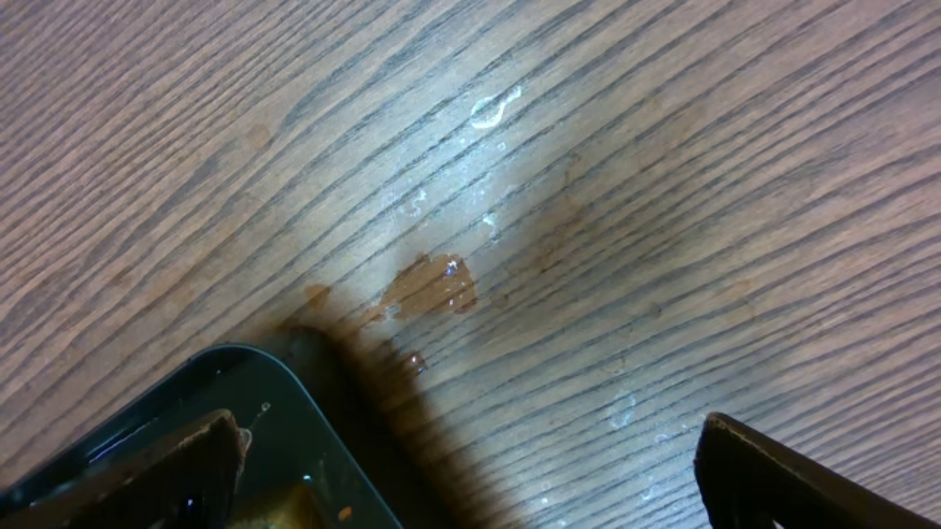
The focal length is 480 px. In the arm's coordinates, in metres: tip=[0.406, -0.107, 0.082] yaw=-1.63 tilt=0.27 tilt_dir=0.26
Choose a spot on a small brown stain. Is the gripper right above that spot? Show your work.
Small brown stain: pixel (430, 288)
Going straight down, the gripper lands at: (487, 313)
Error right in the picture: about -0.023 m
Error up in the picture: about 0.009 m
Picture right, in the arm's axes = (cos(yaw), sin(yaw)) = (cos(-1.63), sin(-1.63)) = (-0.059, -0.998)
Picture up, in the arm's axes = (-sin(yaw), cos(yaw)) = (0.998, -0.059)
Move = error right * picture right + error up * picture up = -0.023 * (-0.059, -0.998) + 0.009 * (0.998, -0.059) = (0.010, 0.022) m
Target = tip + move = (0.406, -0.107) + (0.010, 0.022) = (0.416, -0.085) m
Length of the move = sqrt(0.010^2 + 0.022^2) = 0.024 m
Lined up (within 0.02 m)? 0.024 >= 0.02, so no
